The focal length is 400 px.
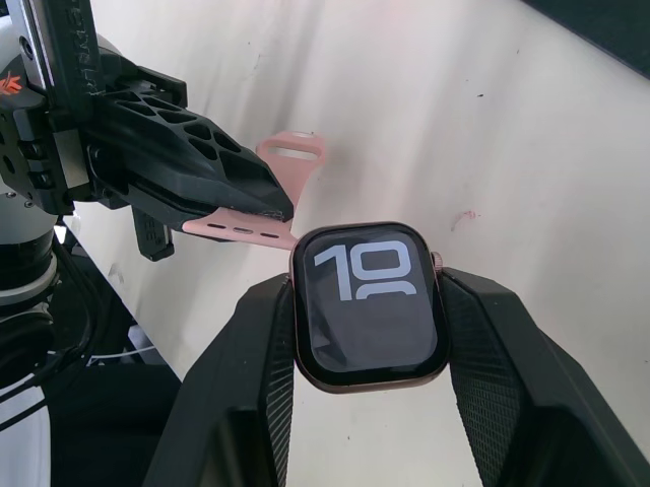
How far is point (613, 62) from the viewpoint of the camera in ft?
0.40

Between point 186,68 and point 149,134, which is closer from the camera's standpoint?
point 149,134

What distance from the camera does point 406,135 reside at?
170 mm

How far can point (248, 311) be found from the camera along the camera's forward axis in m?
0.08

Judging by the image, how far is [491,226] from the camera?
0.14 metres

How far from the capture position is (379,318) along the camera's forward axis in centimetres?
9.0

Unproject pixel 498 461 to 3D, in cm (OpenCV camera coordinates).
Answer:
(2.9, 3.6, 6.7)

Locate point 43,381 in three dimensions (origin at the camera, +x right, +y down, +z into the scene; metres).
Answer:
(-0.206, 0.098, 0.289)

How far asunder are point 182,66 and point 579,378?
0.35 metres

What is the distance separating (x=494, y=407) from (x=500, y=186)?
0.10 m

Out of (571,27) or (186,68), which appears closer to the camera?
(571,27)

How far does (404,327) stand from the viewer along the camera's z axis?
0.09m

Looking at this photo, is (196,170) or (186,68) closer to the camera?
(196,170)

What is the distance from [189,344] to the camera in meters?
0.28

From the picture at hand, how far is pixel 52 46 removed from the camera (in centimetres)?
12.1

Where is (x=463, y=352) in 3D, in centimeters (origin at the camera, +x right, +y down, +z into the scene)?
(2.8, 2.2, 8.2)

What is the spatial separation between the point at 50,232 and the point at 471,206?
0.851 feet

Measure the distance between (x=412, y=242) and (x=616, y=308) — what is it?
6.8cm

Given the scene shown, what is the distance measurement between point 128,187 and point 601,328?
0.510 ft

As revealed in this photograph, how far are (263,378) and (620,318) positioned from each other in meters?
0.11

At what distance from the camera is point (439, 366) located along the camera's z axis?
8.6cm
